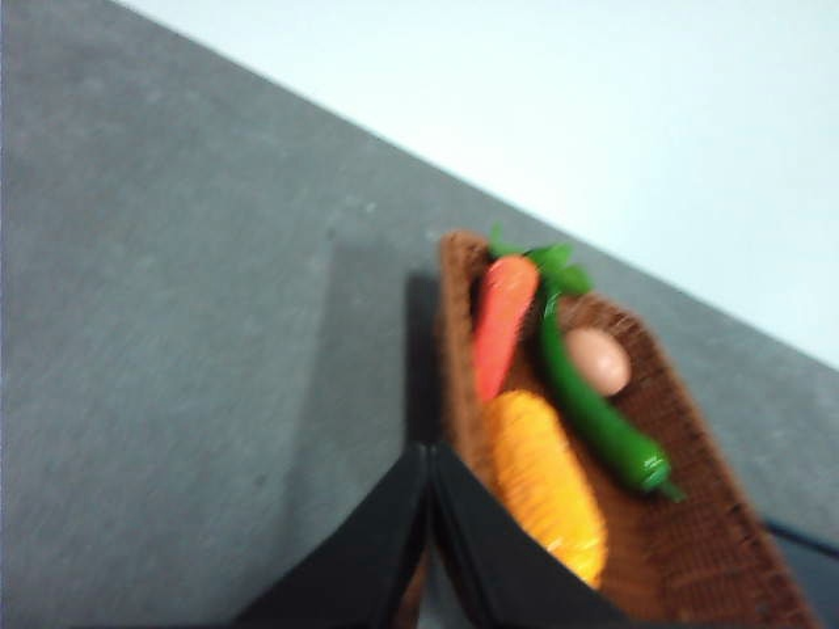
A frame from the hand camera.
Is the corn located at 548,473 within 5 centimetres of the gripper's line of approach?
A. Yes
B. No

B. No

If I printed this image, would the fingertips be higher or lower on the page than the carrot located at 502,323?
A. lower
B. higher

A. lower

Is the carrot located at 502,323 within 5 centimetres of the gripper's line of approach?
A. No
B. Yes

A. No

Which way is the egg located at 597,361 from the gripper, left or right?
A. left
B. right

B. right

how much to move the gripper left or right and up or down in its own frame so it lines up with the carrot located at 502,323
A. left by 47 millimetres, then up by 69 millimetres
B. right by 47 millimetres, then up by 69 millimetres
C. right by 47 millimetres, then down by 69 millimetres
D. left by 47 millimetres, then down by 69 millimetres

C. right by 47 millimetres, then down by 69 millimetres

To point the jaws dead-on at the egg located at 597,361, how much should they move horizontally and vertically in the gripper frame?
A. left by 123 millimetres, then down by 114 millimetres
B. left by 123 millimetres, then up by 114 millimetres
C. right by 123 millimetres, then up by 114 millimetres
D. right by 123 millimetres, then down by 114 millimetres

D. right by 123 millimetres, then down by 114 millimetres

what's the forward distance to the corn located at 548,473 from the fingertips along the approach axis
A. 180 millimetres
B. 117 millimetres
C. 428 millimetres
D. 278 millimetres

B. 117 millimetres

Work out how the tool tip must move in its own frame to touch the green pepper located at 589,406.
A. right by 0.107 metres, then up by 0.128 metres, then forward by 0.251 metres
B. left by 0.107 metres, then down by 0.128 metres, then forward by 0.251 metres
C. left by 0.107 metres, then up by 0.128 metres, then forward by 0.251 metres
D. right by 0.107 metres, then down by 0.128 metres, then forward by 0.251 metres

D. right by 0.107 metres, then down by 0.128 metres, then forward by 0.251 metres

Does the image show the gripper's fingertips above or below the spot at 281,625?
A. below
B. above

B. above

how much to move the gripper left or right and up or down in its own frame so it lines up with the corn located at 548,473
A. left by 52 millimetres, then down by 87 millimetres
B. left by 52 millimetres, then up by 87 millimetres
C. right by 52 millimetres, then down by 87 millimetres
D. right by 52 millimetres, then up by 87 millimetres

C. right by 52 millimetres, then down by 87 millimetres

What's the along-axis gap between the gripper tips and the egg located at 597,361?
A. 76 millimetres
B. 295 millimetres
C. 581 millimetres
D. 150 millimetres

B. 295 millimetres

